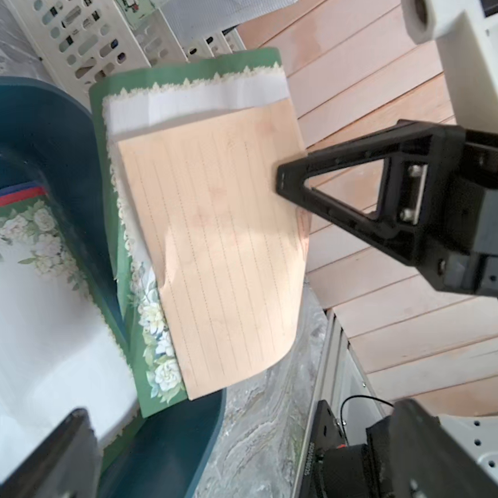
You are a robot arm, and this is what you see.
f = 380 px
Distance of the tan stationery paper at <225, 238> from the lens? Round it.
approx. 20 cm
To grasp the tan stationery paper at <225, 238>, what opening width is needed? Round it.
approx. 8 cm
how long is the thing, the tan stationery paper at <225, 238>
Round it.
approx. 13 cm
